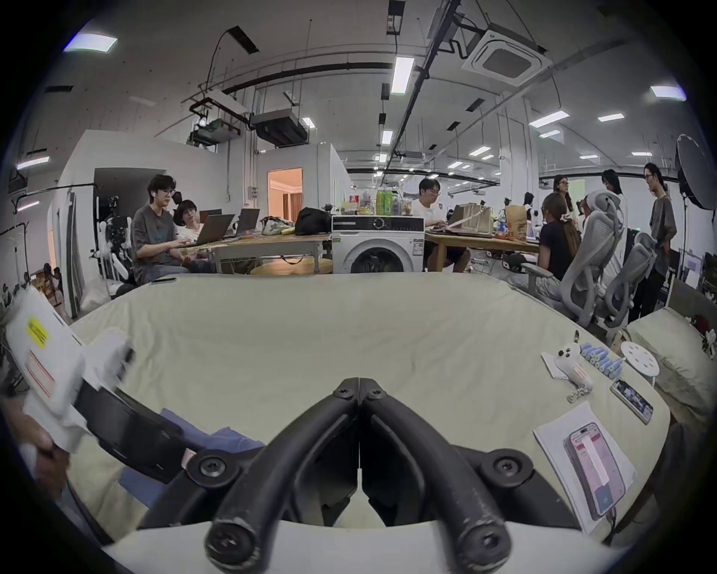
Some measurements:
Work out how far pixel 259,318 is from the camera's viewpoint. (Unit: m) 0.55 m
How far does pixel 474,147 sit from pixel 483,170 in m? 1.00 m
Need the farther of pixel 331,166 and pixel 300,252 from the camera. pixel 331,166
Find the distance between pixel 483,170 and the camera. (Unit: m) 6.52 m
